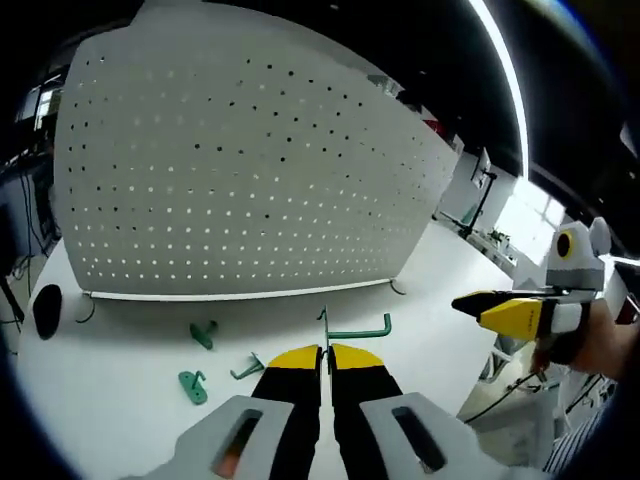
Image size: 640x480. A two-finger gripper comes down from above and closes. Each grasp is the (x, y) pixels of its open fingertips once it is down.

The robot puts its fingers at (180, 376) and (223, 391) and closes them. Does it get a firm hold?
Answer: Yes

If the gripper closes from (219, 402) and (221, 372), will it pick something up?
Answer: No

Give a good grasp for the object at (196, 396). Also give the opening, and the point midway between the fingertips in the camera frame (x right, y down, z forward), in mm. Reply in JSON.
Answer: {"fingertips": [[189, 397], [206, 365]], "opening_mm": 51, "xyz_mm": [-144, 156, 177]}

